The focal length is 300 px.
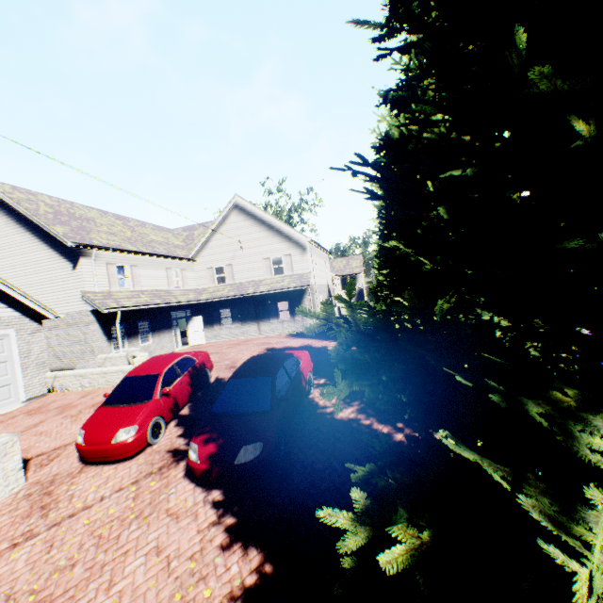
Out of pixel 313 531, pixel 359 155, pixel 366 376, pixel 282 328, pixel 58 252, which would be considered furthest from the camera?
pixel 282 328

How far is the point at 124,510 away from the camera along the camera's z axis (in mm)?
6102

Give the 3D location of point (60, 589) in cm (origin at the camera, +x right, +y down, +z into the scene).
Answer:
(-376, 450, 471)

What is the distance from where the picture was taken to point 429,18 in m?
3.71

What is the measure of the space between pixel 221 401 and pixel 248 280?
17514 millimetres

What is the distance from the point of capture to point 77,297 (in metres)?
15.9

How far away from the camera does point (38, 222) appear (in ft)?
51.1

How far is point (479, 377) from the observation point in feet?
7.06

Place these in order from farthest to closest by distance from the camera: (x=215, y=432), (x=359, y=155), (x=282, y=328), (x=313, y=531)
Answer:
(x=282, y=328)
(x=215, y=432)
(x=313, y=531)
(x=359, y=155)

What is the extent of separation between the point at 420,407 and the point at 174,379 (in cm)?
871

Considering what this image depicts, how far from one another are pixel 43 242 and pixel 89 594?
17.5 meters

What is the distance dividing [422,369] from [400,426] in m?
5.23

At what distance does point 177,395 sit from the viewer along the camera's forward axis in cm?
930

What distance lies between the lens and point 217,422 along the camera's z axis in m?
6.84

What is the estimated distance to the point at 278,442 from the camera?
22.1 ft

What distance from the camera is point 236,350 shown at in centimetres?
1691

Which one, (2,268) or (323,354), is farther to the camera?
(2,268)

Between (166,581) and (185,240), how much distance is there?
89.4 feet

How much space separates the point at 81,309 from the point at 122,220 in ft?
36.5

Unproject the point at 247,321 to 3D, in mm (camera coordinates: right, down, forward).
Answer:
(-4402, 1646, 24500)

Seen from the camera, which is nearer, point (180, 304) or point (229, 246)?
point (180, 304)

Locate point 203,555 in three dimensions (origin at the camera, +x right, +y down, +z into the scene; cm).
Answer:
(-159, 410, 487)
